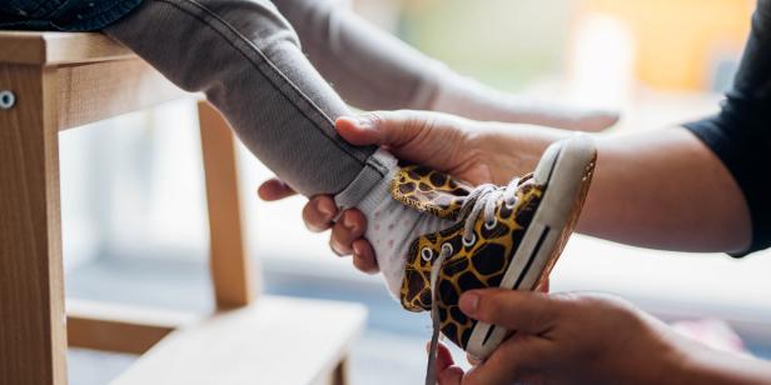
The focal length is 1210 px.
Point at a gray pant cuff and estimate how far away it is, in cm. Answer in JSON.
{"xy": [368, 184], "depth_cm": 77.4}
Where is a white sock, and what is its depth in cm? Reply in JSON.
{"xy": [394, 230], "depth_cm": 77.6}
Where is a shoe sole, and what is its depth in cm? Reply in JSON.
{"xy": [543, 228], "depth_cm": 71.1}
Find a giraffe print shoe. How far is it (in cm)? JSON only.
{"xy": [490, 238], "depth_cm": 72.8}
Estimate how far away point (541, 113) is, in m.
0.98
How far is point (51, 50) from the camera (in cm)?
70.1
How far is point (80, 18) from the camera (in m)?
0.76
